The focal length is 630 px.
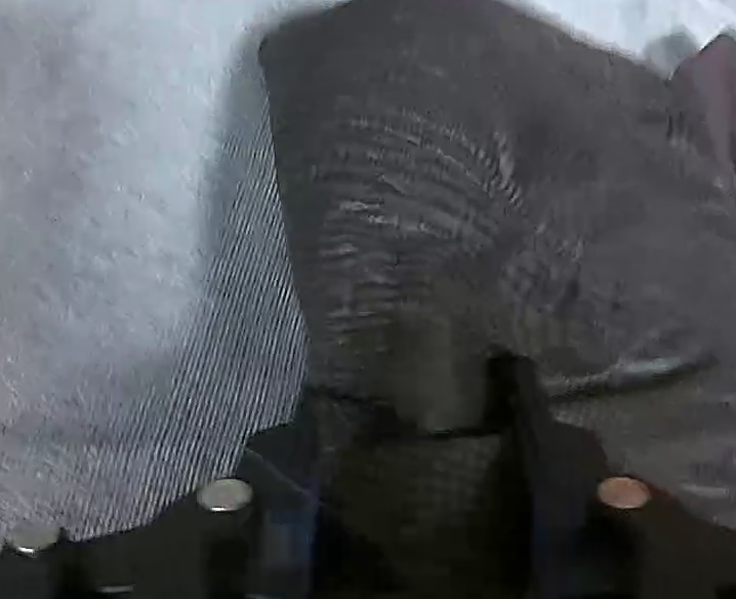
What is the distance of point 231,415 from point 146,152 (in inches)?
2.62

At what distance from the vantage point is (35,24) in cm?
13.9

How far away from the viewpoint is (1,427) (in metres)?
0.108

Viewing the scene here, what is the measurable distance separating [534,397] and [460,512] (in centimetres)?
2.4

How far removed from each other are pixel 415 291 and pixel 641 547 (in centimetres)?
6.8

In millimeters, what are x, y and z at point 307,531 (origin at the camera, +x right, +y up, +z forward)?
(-9, -34, 87)

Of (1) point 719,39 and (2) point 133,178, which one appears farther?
(1) point 719,39

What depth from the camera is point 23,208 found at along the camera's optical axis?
0.125m

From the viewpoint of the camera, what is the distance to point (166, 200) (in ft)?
0.472

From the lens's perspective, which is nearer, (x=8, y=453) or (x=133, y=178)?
(x=8, y=453)

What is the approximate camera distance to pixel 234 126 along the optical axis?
161 mm

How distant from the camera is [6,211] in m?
0.122

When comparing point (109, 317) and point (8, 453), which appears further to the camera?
point (109, 317)

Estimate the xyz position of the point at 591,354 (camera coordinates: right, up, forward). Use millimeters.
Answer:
(55, -15, 150)

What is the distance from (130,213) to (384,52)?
2.85 inches

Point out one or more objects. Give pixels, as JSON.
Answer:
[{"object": "dark grey garment", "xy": [550, 207]}]

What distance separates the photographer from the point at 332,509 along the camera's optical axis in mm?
105

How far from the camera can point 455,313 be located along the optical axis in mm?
124
